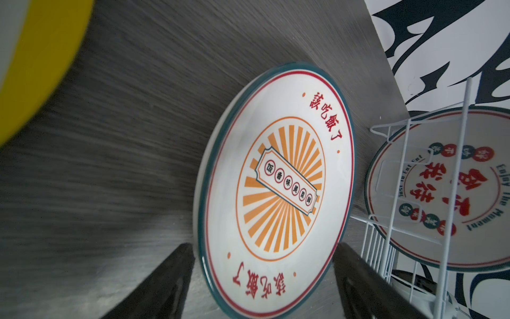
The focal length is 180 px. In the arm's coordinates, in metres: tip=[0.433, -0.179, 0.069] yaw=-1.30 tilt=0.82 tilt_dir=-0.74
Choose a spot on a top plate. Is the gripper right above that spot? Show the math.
Top plate: pixel (275, 180)
Going straight down, the gripper lands at: (227, 231)
Error right in the picture: about 0.050 m
Error up in the picture: about 0.024 m
Picture right, in the arm's axes = (cos(yaw), sin(yaw)) = (cos(-1.30), sin(-1.30)) = (0.267, -0.964)
Picture up, in the arm's axes = (-sin(yaw), cos(yaw)) = (0.964, 0.267)
Move = error right * picture right + error up * picture up = 0.050 * (0.267, -0.964) + 0.024 * (0.964, 0.267) = (0.036, -0.042) m
Target = tip + move = (0.433, -0.179) + (0.036, -0.042) = (0.469, -0.221) m
Length of the move = sqrt(0.036^2 + (-0.042)^2) = 0.055 m
Lined up (within 0.02 m)? 0.055 >= 0.02, so no
